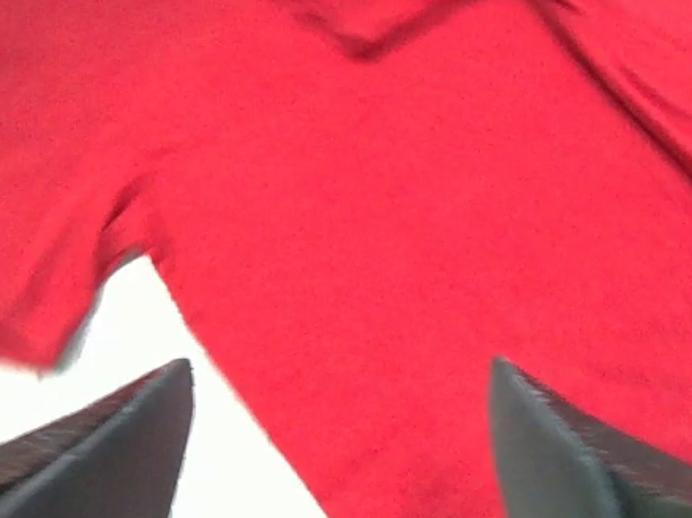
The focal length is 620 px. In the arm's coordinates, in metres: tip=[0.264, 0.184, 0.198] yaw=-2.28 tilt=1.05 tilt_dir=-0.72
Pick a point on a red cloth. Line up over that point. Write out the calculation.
Red cloth: pixel (402, 152)
Where the gripper would land: (348, 392)
Error right in the picture ≈ 0.029 m
Error up in the picture ≈ 0.135 m
Picture right, in the arm's axes = (cos(yaw), sin(yaw)) = (cos(-2.28), sin(-2.28)) = (-0.651, -0.759)
Picture up, in the arm's axes = (-sin(yaw), cos(yaw)) = (0.759, -0.651)
Move = error right × picture right + error up × picture up = 0.029 × (-0.651, -0.759) + 0.135 × (0.759, -0.651) = (0.084, -0.110) m
Goal = tip + move = (0.264, 0.184) + (0.084, -0.110) = (0.348, 0.074) m
Distance to move = √(0.084² + (-0.110)²) = 0.138 m
Lined up before moving (within 0.02 m)? 0.138 ≥ 0.02, so no
